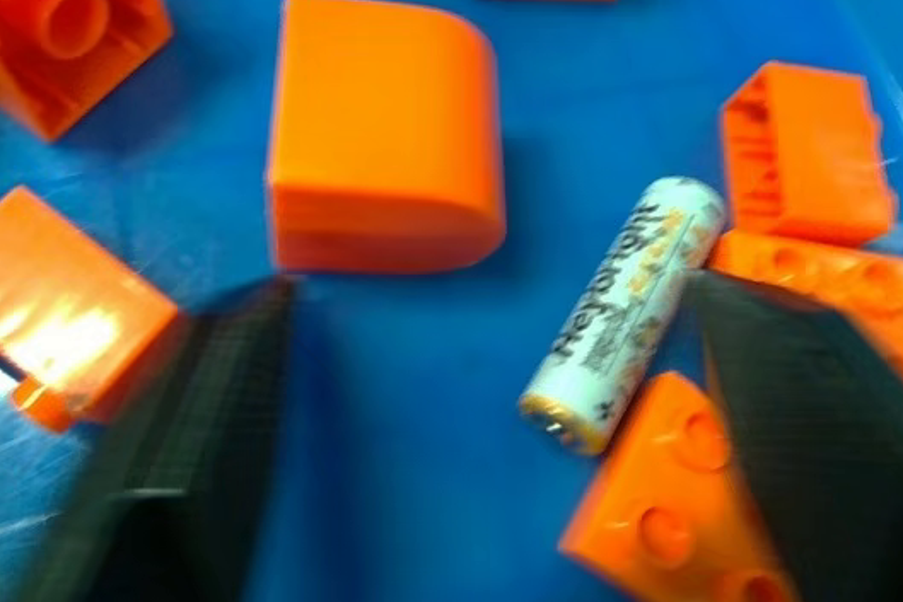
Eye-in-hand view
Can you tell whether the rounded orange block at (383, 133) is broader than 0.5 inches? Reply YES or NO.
YES
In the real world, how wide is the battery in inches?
0.5 inches
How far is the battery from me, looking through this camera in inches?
4.0 inches
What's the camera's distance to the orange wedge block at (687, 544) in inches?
3.6 inches
